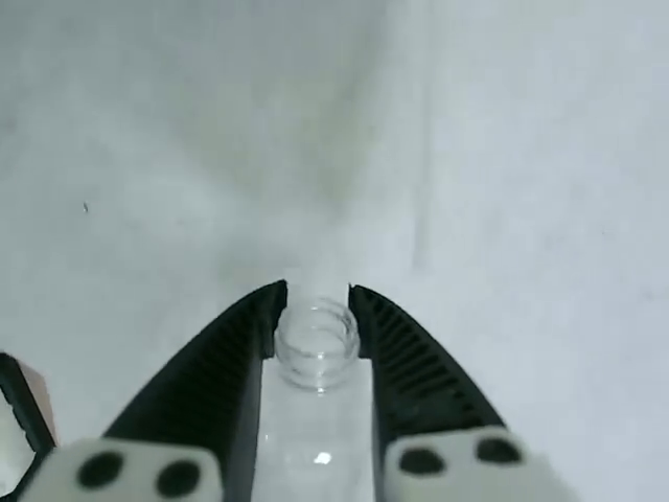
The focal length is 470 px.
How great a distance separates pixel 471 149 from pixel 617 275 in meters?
0.067

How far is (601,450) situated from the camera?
0.195 m

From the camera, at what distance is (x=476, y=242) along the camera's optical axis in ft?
0.503

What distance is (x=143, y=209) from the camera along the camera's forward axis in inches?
6.06

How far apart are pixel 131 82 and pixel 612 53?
0.443ft

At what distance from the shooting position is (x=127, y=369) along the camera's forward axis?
182 millimetres

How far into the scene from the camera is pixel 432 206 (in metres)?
0.149

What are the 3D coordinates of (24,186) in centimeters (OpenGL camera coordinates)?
(-10.2, 2.1, -15.0)

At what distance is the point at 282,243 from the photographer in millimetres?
159

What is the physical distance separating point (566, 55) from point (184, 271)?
0.134m

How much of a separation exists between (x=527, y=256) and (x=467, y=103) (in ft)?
0.178

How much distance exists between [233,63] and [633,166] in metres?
0.121

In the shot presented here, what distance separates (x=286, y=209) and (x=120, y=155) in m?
0.053

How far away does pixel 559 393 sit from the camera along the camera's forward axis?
0.598 ft

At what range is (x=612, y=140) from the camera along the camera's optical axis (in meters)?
0.137

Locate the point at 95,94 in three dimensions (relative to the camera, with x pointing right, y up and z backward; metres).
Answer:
(-0.073, 0.046, -0.139)

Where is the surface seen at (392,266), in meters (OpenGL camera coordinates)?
(0.016, -0.005, -0.160)

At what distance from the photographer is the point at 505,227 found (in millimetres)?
150
